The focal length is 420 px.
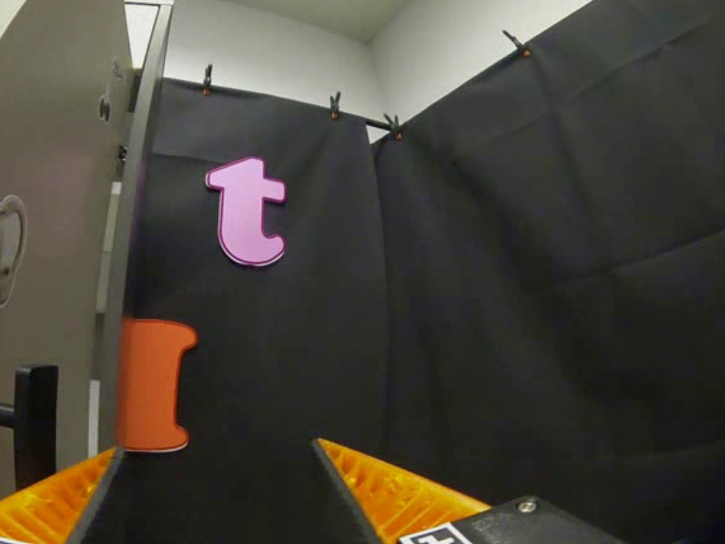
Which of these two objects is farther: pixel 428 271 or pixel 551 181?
pixel 428 271

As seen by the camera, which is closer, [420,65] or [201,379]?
[201,379]

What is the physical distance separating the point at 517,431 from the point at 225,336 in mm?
676

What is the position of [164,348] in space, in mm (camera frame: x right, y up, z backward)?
(-380, -179, -715)

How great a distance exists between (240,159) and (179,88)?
29.2cm

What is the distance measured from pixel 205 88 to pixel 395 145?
1.993ft

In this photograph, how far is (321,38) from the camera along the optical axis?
76.50 inches

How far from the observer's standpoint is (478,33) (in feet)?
4.731

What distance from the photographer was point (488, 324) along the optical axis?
90.1 centimetres

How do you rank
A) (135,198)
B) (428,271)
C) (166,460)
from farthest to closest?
1. (428,271)
2. (166,460)
3. (135,198)

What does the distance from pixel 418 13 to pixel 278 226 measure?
1.733 meters

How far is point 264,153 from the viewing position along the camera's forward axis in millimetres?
990

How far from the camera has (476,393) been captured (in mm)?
867

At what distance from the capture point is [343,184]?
3.618ft

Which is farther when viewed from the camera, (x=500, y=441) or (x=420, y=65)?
(x=420, y=65)

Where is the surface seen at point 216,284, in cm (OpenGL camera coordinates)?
(-31.1, -3.1, -82.6)

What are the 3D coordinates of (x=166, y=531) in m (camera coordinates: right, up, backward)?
(-0.340, -0.644, -0.625)

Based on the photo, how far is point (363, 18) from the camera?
195.7 cm

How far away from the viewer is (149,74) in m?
0.381

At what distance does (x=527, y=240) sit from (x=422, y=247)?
1.080ft

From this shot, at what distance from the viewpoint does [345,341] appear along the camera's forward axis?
0.968 m

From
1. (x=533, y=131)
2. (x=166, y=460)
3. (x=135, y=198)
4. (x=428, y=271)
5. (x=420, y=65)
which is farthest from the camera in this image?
(x=420, y=65)

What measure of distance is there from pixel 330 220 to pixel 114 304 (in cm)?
76.9
